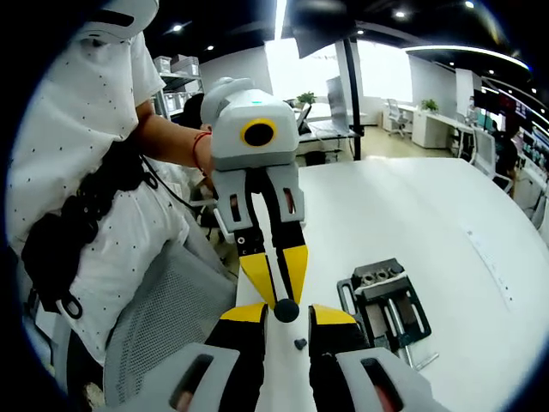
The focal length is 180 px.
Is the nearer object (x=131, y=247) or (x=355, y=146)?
(x=131, y=247)

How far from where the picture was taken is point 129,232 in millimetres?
162

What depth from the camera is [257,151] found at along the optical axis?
0.481 ft

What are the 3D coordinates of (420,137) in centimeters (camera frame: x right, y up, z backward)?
(256.6, 147.7, -241.8)

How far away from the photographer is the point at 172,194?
296 mm

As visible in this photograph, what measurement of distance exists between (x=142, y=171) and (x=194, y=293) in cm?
21.4

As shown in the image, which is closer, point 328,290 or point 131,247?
point 131,247

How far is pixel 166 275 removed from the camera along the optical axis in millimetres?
234

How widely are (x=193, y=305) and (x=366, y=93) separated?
15.525 ft

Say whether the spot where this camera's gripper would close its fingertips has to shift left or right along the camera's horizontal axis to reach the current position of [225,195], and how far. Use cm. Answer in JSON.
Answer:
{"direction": "left", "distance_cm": 5.5}

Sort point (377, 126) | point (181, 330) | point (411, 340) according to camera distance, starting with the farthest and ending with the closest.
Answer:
point (377, 126) > point (181, 330) > point (411, 340)

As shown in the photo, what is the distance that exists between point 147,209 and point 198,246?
0.519 feet

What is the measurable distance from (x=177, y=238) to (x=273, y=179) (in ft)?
0.694

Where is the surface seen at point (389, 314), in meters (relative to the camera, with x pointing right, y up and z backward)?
(0.161, -0.146, -0.212)

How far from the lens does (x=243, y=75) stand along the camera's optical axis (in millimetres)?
3158

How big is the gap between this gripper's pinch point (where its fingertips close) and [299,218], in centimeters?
7.1

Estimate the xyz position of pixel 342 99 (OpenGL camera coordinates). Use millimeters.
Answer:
(243, 477, -595)

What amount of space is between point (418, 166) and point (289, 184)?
73.7 centimetres

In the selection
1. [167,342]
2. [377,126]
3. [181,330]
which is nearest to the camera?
[167,342]

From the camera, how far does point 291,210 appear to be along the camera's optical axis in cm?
16.3

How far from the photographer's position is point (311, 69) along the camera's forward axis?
3.063 metres

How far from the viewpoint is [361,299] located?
0.244 metres

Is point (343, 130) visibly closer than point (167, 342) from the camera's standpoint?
No

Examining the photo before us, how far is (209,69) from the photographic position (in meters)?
3.011

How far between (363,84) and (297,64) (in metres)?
1.576

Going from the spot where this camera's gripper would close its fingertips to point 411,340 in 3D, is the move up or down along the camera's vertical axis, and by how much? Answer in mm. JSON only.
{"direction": "down", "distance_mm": 107}

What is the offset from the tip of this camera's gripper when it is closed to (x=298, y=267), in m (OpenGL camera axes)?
(0.010, 0.021, -0.020)
